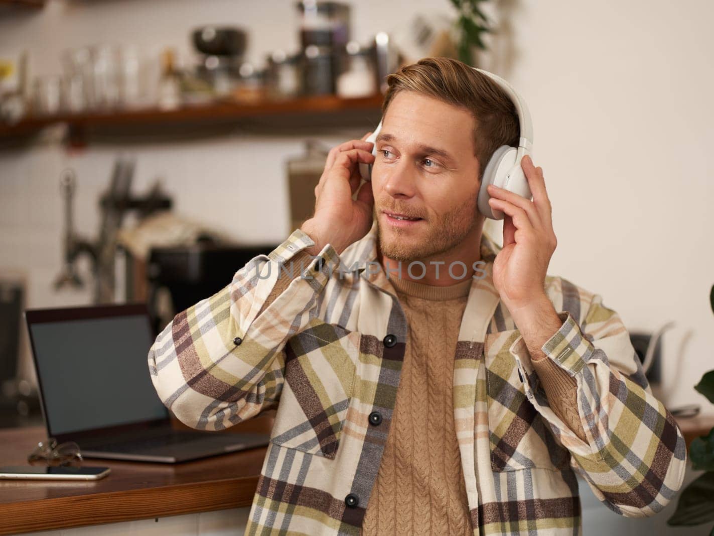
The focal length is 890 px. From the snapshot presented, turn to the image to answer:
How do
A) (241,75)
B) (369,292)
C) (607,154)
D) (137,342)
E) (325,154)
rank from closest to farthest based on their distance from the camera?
1. (369,292)
2. (137,342)
3. (607,154)
4. (325,154)
5. (241,75)

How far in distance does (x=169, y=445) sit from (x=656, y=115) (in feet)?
4.06

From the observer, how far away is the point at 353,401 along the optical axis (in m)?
1.34

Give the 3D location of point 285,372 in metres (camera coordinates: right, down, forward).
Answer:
(-0.11, 0.16, 1.34)

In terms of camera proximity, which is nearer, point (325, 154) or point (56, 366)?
point (56, 366)

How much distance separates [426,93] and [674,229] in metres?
0.81

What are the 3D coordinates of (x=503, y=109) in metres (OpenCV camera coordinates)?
(0.24, -0.25, 1.43)

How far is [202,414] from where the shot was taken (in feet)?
4.25

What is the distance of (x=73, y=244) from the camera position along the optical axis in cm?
390

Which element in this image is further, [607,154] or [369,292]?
[607,154]

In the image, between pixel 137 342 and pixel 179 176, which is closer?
pixel 137 342

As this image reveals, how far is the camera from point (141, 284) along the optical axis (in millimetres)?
3492

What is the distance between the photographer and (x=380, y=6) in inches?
127

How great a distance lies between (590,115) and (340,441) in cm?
113

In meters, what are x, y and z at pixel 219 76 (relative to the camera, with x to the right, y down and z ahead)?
(-0.51, -0.71, 3.32)

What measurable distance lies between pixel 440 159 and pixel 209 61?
214 centimetres

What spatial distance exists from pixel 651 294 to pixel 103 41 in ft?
9.12

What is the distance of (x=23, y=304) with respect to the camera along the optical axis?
4092 millimetres

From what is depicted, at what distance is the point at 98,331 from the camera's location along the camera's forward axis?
1.59 m

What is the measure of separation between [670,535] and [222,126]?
2.45m

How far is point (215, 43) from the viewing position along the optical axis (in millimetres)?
3363

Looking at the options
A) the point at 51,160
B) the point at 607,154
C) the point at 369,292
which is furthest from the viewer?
the point at 51,160

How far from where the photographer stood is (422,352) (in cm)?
141
